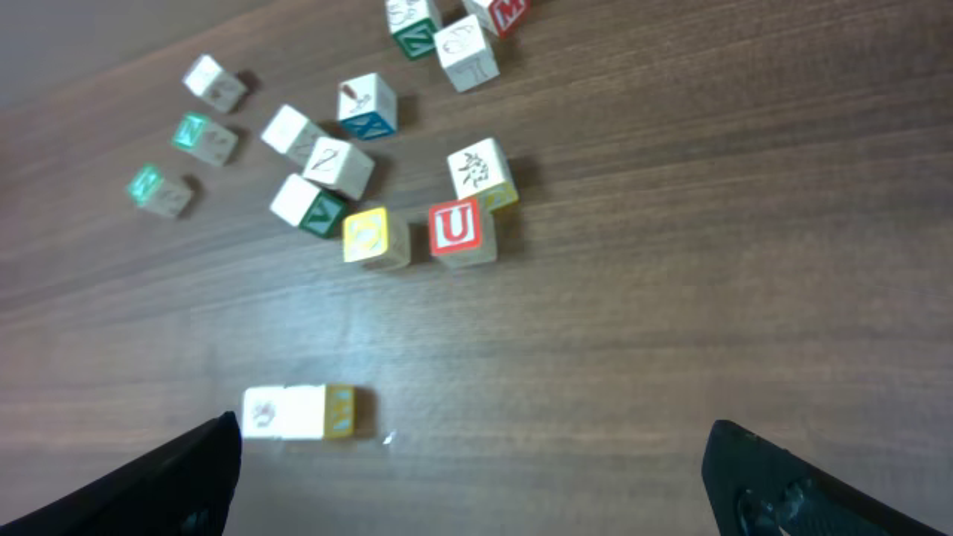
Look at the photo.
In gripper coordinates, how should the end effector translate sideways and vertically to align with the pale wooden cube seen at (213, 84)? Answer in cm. The alignment correction needed for the pale wooden cube seen at (213, 84) in the end effector's frame is 21 cm to the left and 4 cm up.
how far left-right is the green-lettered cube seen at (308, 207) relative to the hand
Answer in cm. For the green-lettered cube seen at (308, 207): 11 cm to the left.
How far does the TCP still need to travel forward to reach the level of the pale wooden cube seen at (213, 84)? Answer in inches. 14 in in the pointing direction.
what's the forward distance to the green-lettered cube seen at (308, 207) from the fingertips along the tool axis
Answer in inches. Around 9 in to go.
